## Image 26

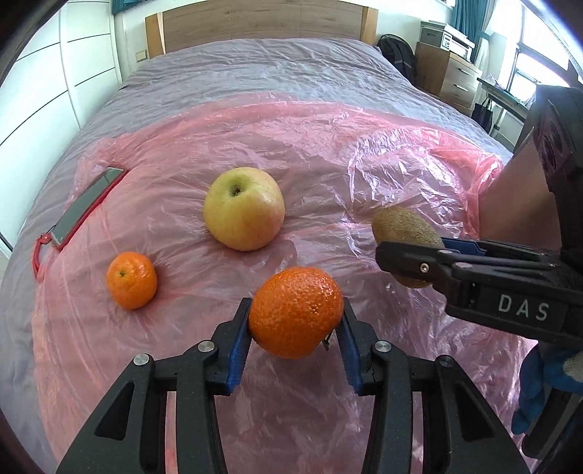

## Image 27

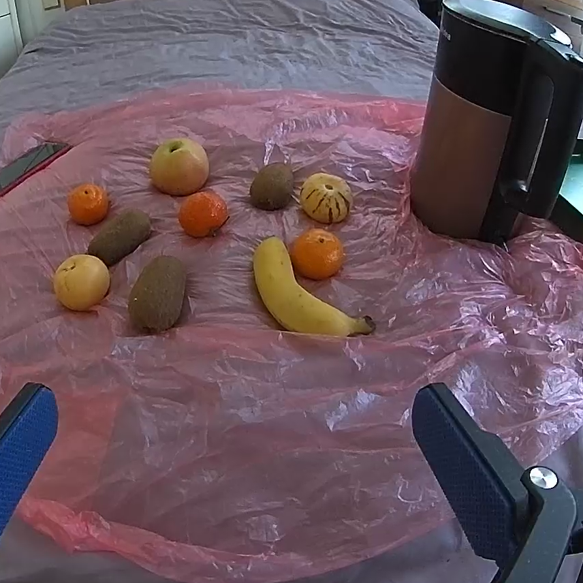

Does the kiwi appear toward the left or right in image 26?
right
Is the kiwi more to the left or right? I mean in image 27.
left
